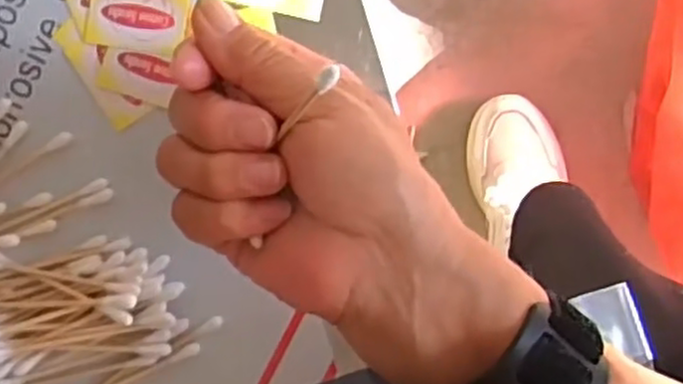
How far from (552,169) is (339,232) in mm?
512

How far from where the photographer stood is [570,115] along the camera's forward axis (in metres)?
0.746

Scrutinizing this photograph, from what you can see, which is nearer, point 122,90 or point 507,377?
point 507,377

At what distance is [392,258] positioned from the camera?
9.26 inches

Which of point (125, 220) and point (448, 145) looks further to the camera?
point (448, 145)

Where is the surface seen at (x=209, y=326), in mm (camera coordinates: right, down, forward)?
(-55, 57, 317)

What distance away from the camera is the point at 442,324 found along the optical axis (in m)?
0.236

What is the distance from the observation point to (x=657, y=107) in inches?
26.19

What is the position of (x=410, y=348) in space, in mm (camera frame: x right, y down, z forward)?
(23, 51, 238)

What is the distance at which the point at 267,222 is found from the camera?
25.4 centimetres

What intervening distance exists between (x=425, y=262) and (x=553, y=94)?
56.2cm

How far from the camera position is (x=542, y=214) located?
583mm

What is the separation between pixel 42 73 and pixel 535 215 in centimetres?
40.1

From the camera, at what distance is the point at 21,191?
1.041ft

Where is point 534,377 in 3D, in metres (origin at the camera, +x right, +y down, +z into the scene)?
(0.060, 0.058, 0.224)

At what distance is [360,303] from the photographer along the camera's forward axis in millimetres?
239

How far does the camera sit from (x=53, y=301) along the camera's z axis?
30.6 centimetres

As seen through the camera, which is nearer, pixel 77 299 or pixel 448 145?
pixel 77 299

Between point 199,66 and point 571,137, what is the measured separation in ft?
1.893

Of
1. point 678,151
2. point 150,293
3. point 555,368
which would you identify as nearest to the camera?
point 555,368

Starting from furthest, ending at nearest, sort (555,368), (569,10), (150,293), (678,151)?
1. (569,10)
2. (678,151)
3. (150,293)
4. (555,368)

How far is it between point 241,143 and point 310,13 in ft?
0.288

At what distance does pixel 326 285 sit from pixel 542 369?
7.4cm
